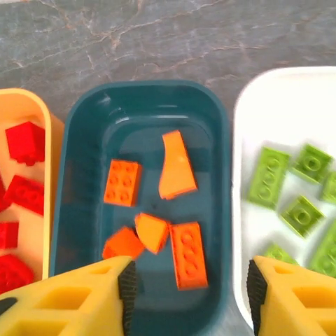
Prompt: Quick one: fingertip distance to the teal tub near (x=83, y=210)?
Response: 234 millimetres

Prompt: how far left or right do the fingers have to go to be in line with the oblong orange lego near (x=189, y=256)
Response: left by 2 millimetres

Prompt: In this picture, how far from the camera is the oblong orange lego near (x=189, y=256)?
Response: 288 millimetres

